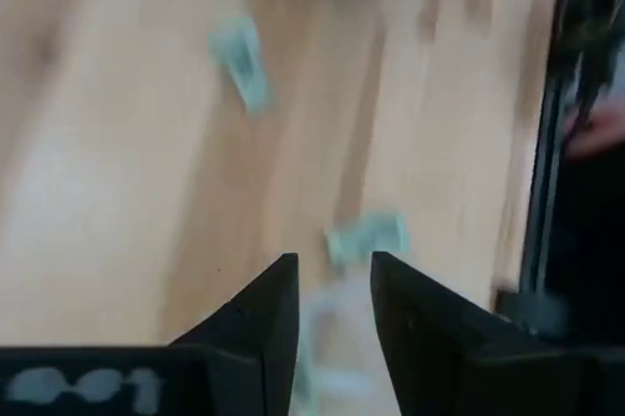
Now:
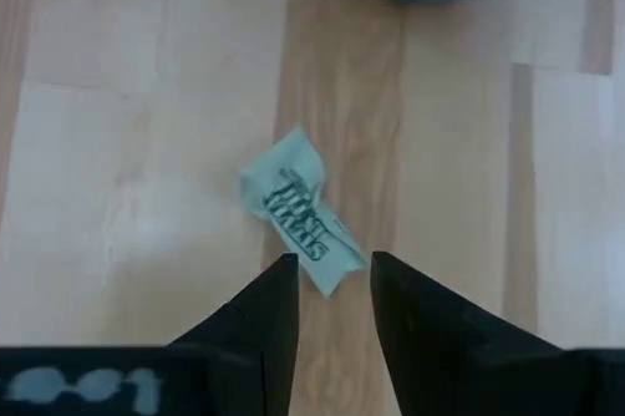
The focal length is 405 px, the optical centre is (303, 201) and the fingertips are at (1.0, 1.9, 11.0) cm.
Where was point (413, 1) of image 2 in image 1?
out of view
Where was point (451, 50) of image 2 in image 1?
[343, 17]
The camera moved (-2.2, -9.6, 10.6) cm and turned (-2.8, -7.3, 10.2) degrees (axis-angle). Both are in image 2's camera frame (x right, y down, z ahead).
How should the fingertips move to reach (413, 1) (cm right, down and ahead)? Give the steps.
Match in image 1: out of view, so can't triangulate
Depth ≈ 14.3 cm
Right of the camera = (x - centre x) · depth / focal length = (413 - 303) · 14.3 / 405 = 3.9 cm
Down from the camera = (y - centre y) · depth / focal length = (1 - 201) · 14.3 / 405 = -7.1 cm
From the fingertips = (right, down, depth) - fingertips = (3.9, -7.1, 14.3) - (1.0, 1.9, 11.0) = (2.9, -9.0, 3.3) cm
Would the fingertips close on that exact spot? no
